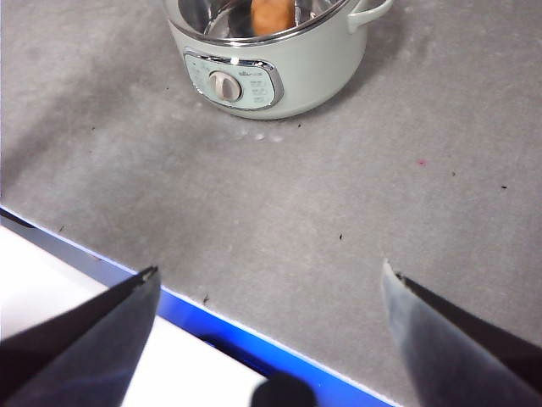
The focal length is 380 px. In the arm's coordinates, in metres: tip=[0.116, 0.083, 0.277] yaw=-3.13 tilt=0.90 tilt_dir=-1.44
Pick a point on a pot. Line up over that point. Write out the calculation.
Pot: pixel (272, 72)
Spot straight below the gripper: (313, 368)
Gap right in the image ≈ -0.029 m
Gap up in the image ≈ 0.282 m
Image right, in the arm's axes = (cos(yaw), sin(yaw)) = (cos(-3.13), sin(-3.13)) = (-1.000, -0.012)
Image up, in the arm's axes = (-sin(yaw), cos(yaw)) = (0.012, -1.000)
Move = gap right × image right + gap up × image up = -0.029 × (-1.000, -0.012) + 0.282 × (0.012, -1.000) = (0.032, -0.282) m
New position = tip + move = (0.116, 0.083) + (0.032, -0.282) = (0.148, -0.199) m
Distance to move = √(0.032² + (-0.282)²) = 0.284 m
Lined up before the move (within 0.02 m)? 0.284 ≥ 0.02, so no
